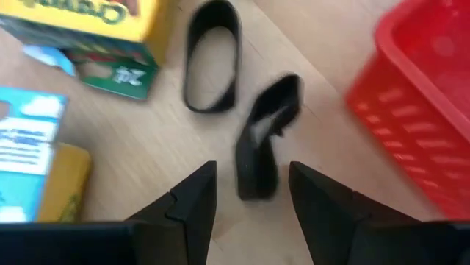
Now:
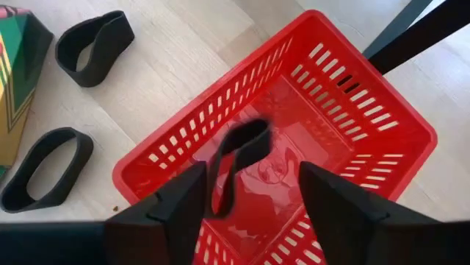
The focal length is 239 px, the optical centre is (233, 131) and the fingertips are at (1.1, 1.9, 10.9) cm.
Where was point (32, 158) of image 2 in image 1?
[190, 46]
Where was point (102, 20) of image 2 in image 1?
out of view
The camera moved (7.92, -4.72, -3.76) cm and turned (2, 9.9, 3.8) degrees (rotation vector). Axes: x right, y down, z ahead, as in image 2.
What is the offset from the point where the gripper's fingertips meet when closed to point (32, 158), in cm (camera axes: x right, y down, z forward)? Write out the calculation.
Match in image 1: (190, 46)
Lens distortion: small
Without the rotation = (190, 46) rotated by (-2, -9.9, -3.8) degrees = (141, 56)
Disparity in x = 141 - 32 = 109 px
Pixels from centre = 141 - 233 = -92 px
Depth = (focal length * move right - pixels from centre * move ahead) / disparity = (239 * 7.92 - (-92) * (-3.76)) / 109 = (1892.88 - 345.92) / 109 = 1546.96 / 109 = 14.2 cm
Right of the camera = (x - centre x) * depth / focal length = (32 - 233) * 14.2 / 239 = -11.9 cm
Down from the camera = (y - centre y) * depth / focal length = (158 - 131) * 14.2 / 239 = 1.6 cm
From the fingertips = (right, down, depth) - fingertips = (-11.9, 1.6, 14.2) - (1.1, 1.9, 10.9) = (-13.0, -0.3, 3.3) cm
Between the fingers? no
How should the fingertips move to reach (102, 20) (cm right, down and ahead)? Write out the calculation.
Match in image 1: out of view, so can't triangulate
Estimated depth: about 16.7 cm
Right of the camera: about -9.3 cm
Down from the camera: about -7.8 cm
From the fingertips = (right, down, depth) - fingertips = (-9.3, -7.8, 16.7) - (1.1, 1.9, 10.9) = (-10.4, -9.7, 5.8) cm
Between the fingers? no
